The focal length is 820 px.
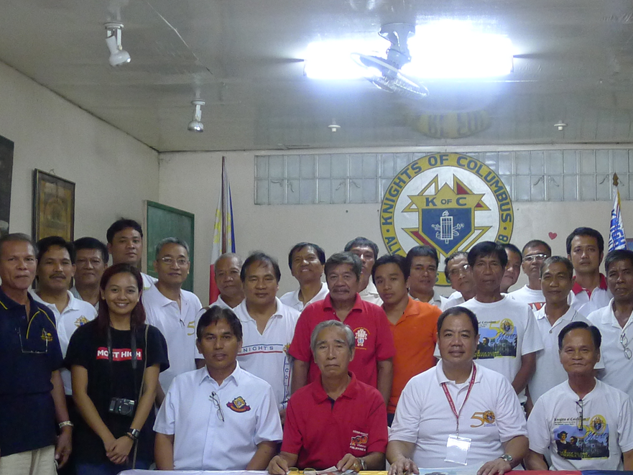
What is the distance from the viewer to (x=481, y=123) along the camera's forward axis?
23.9 feet

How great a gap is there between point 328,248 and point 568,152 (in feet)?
8.89

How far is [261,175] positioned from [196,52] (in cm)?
347

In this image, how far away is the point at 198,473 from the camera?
3245 mm

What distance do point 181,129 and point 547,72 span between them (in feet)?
11.9

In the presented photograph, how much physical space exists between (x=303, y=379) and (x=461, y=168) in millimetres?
4995

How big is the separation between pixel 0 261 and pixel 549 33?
3258 mm

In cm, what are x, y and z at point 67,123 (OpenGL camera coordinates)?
(-192, 89, -668)

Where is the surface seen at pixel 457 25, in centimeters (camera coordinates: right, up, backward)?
(83, 124, -476)

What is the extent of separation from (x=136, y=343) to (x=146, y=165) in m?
4.98

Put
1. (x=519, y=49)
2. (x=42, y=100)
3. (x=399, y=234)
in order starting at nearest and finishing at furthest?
(x=519, y=49) → (x=42, y=100) → (x=399, y=234)

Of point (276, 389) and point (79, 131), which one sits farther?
point (79, 131)

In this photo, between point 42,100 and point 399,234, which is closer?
point 42,100

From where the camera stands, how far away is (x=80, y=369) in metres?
3.75

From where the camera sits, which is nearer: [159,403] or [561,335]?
[561,335]

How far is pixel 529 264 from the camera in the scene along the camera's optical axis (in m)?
5.37

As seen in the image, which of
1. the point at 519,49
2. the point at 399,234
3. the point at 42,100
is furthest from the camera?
the point at 399,234

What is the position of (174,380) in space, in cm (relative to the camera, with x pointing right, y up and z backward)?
(-62, -63, -366)

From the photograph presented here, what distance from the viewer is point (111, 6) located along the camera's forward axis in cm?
460

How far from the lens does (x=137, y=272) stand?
3943 millimetres

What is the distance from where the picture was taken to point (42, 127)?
6224mm

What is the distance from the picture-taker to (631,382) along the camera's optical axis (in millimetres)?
3883

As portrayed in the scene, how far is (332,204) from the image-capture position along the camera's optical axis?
342 inches
